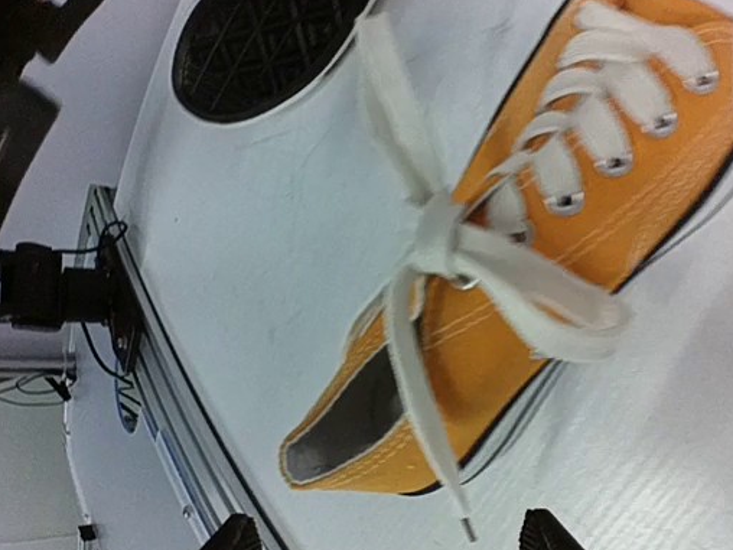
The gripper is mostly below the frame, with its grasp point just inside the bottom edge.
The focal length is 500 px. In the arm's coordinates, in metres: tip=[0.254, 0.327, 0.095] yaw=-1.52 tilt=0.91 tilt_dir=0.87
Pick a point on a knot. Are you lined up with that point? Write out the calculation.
Knot: pixel (440, 217)
Where the gripper would land if lowered vertically: (584, 444)
Error right in the picture ≈ -0.006 m
Error up in the picture ≈ 0.070 m
Picture right, in the arm's axes = (cos(yaw), sin(yaw)) = (cos(-1.52), sin(-1.52)) = (0.051, -0.999)
Picture up, in the arm's axes = (-sin(yaw), cos(yaw)) = (0.999, 0.051)
Move = error right · picture right + error up · picture up = -0.006 · (0.051, -0.999) + 0.070 · (0.999, 0.051) = (0.070, 0.010) m
New position = tip + move = (0.254, 0.327) + (0.070, 0.010) = (0.324, 0.337) m
Length of the move = √(0.070² + 0.010²) = 0.071 m
Lined up (within 0.02 m)? 0.071 ≥ 0.02, so no
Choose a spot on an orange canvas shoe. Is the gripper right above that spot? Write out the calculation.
Orange canvas shoe: pixel (642, 108)
Where the gripper would land if lowered vertically: (584, 444)
Error right in the picture ≈ 0.042 m
Error up in the picture ≈ 0.096 m
Picture right, in the arm's axes = (cos(yaw), sin(yaw)) = (cos(-1.52), sin(-1.52)) = (0.051, -0.999)
Picture up, in the arm's axes = (-sin(yaw), cos(yaw)) = (0.999, 0.051)
Move = error right · picture right + error up · picture up = 0.042 · (0.051, -0.999) + 0.096 · (0.999, 0.051) = (0.098, -0.037) m
New position = tip + move = (0.254, 0.327) + (0.098, -0.037) = (0.352, 0.290) m
Length of the move = √(0.098² + (-0.037)²) = 0.105 m
Lined up (within 0.02 m)? 0.105 ≥ 0.02, so no
